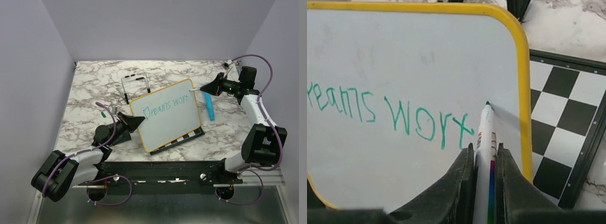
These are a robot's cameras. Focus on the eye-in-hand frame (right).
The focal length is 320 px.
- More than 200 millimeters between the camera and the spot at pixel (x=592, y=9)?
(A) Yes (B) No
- A
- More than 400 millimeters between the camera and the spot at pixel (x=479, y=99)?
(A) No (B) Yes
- A
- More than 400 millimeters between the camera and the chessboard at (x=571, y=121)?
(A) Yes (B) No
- B
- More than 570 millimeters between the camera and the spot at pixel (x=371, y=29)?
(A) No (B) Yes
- A
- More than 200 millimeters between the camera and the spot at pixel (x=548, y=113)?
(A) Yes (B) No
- A
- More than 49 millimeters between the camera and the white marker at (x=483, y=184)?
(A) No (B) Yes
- B
